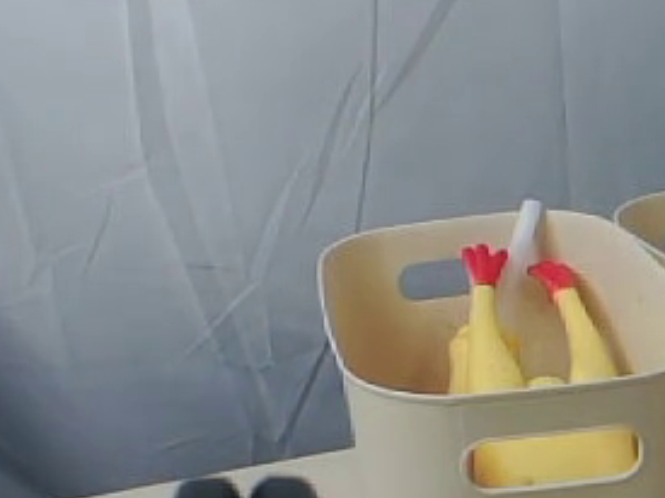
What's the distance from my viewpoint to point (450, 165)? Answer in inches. 35.3
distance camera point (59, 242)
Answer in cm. 88.0
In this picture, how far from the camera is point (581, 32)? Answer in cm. 88.1
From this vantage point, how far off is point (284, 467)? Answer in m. 0.780
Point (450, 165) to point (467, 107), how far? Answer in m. 0.045
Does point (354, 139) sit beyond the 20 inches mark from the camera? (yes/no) yes
